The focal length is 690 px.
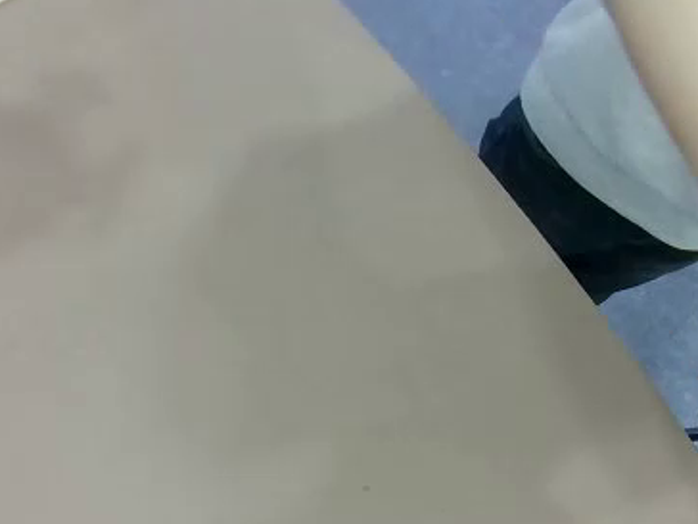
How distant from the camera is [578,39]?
61.7 cm

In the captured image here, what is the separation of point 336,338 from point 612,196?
1.191ft

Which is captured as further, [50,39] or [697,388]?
[697,388]

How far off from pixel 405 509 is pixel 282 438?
0.102m

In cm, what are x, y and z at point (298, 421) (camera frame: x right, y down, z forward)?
(-3.6, 11.2, 48.3)

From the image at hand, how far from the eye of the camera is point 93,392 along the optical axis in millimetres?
460

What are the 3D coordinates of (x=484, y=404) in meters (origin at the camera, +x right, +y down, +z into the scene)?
(0.104, 0.107, 0.518)

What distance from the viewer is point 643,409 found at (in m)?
0.545

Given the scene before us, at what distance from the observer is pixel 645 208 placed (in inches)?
26.99

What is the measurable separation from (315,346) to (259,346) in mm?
41

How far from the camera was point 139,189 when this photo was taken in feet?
1.736

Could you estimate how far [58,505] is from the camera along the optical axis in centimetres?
42.4

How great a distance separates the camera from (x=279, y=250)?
532 mm

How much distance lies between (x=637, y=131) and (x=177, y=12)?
43.8cm

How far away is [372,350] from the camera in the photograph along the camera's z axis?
515 millimetres

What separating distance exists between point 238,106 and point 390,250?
17.8cm

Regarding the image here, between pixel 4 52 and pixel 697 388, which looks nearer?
pixel 4 52

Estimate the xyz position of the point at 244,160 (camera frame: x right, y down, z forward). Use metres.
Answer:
(-0.084, -0.083, 0.557)

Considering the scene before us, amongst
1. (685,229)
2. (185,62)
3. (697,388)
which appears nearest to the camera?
(185,62)

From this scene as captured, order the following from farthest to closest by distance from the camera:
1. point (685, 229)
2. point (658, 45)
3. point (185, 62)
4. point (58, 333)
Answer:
point (685, 229), point (185, 62), point (58, 333), point (658, 45)

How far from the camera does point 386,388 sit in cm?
50.6

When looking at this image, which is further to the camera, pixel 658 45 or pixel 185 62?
pixel 185 62

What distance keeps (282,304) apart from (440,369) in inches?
5.08
